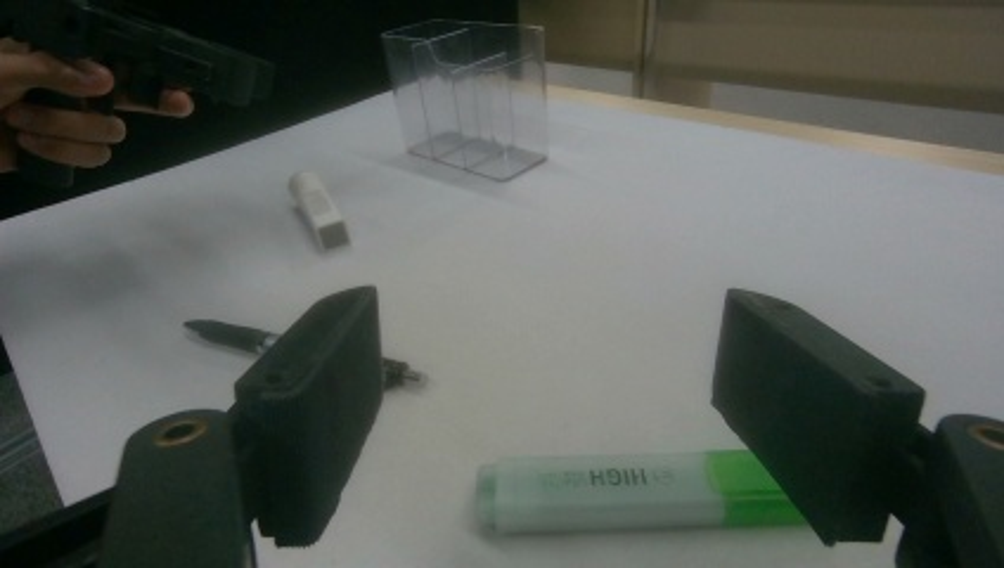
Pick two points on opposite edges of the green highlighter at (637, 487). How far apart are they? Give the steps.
Physical span ~ 2.3 cm
Edge pixels: (637, 455), (639, 528)
Span in pixels = sqrt((639 - 637)**2 + (528 - 455)**2) = 73 px
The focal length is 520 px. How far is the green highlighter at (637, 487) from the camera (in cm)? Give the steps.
Distance = focal length * physical span / span in pixels = 520 * 2.3 / 73 = 16.4 cm
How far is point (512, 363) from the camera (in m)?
0.244
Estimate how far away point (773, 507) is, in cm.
16.6
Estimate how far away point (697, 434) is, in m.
0.203
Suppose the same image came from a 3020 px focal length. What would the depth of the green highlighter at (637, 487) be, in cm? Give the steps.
Distance = focal length * physical span / span in pixels = 3020 * 2.3 / 73 = 95.2 cm
